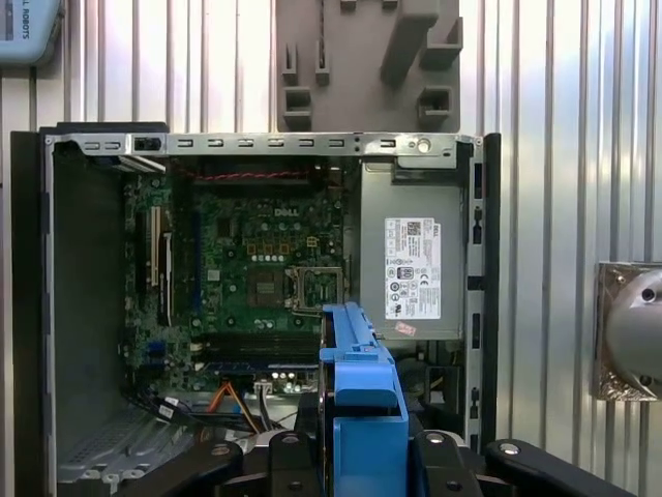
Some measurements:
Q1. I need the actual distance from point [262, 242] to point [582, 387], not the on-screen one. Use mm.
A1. Approx. 411 millimeters

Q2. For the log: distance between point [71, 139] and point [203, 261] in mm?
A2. Approx. 191 millimeters

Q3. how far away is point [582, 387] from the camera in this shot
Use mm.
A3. Approx. 478 millimeters

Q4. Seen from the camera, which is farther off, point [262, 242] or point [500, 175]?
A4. Point [262, 242]

